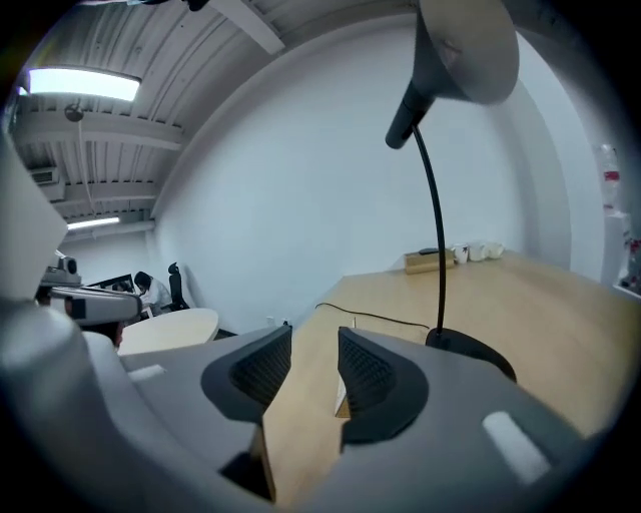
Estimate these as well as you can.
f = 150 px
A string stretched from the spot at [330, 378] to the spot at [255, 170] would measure 132.3 cm.
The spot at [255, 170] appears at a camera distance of 106.6 cm.
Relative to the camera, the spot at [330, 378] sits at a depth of 24.9 cm.
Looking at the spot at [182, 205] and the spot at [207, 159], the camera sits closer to the spot at [207, 159].
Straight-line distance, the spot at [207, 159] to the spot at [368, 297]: 201.0 cm.
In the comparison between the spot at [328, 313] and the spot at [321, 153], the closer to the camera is the spot at [328, 313].
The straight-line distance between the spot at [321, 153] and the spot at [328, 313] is 89.9 cm.
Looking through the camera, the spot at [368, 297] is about 56.6 cm away.
